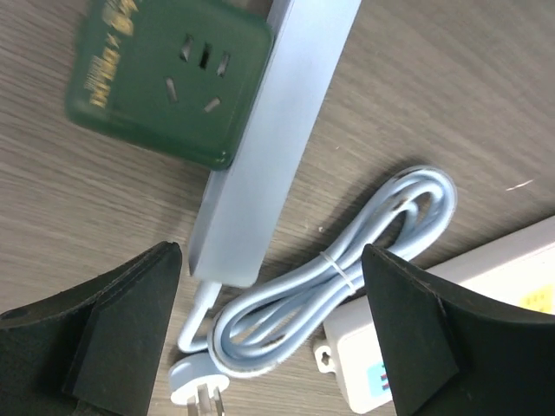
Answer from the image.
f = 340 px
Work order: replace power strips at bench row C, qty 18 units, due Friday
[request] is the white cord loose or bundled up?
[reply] It's bundled up in loops and tied around the middle.
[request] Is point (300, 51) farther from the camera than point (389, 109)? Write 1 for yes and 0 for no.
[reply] 0
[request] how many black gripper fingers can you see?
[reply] Two gripper fingers are visible.
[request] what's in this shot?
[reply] A wrist-camera view of a wood-look surface with a dark green socket adapter with gold lettering, a long white bar with a bundled white cord and plug, and another white object at the right, with two black gripper fingers at the bottom edge.
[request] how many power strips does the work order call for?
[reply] 18 units
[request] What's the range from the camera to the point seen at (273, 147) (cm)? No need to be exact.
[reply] 13
